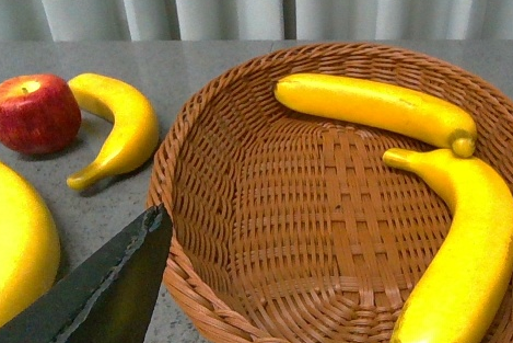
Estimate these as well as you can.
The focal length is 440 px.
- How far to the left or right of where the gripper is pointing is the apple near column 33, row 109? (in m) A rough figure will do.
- Maybe 0.23 meters to the left.
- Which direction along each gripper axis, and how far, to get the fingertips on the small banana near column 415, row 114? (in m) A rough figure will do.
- You'd move 0.09 meters to the right, 0.11 meters down and 0.23 meters forward.
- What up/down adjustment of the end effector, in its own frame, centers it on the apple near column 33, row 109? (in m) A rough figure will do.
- The TCP, moving up or down in the gripper's own frame to center on the apple near column 33, row 109, needs to go 0.11 meters down.
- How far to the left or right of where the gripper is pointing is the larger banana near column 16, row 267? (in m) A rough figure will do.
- Maybe 0.16 meters to the left.
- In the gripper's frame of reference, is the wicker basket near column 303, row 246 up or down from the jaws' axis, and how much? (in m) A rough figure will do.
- It's 0.15 meters down in the gripper's frame.
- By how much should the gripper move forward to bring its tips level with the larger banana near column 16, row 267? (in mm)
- 84 millimeters in the pointing direction.
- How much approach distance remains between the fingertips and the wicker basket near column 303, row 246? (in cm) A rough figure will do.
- About 13 centimeters along the axis.
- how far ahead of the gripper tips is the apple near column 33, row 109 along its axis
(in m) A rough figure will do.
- Roughly 0.24 meters ahead of the tips.
